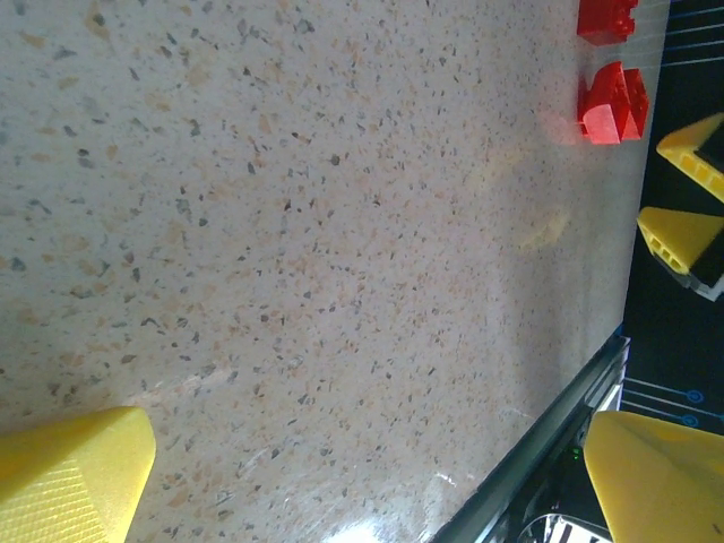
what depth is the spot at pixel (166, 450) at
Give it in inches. Its depth is about 4.2 in.
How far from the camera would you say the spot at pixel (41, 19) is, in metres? Looks like 0.075 m.
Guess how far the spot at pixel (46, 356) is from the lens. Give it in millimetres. I'd estimate 84 mm.
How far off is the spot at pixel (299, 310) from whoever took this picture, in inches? Its depth is about 5.2 in.
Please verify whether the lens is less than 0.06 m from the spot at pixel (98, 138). no
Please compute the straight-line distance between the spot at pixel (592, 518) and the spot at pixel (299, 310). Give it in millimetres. Close to 362 mm.
